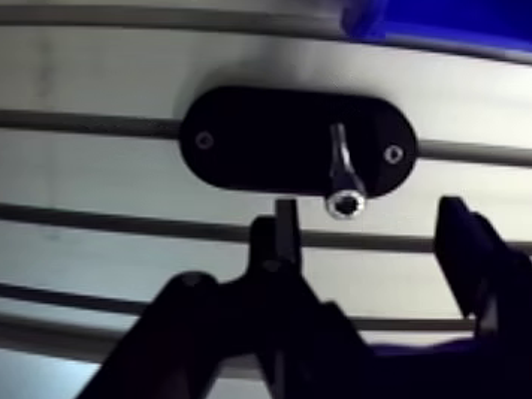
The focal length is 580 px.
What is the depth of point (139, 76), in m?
0.247
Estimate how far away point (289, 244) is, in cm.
14.7
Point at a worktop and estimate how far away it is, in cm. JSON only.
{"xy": [11, 72], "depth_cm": 24.5}
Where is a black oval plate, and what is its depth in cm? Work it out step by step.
Position in the image: (236, 139)
Edges: (179, 134), (418, 151)
Apparent size = √((418 − 179)² + (151 − 134)²) = 240 px
True size ≈ 10.5 cm
Distance = focal length × true size / apparent size = 580 × 10.5 / 240 = 25.4 cm
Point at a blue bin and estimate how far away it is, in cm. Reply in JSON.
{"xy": [490, 26], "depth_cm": 20.8}
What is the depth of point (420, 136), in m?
0.256
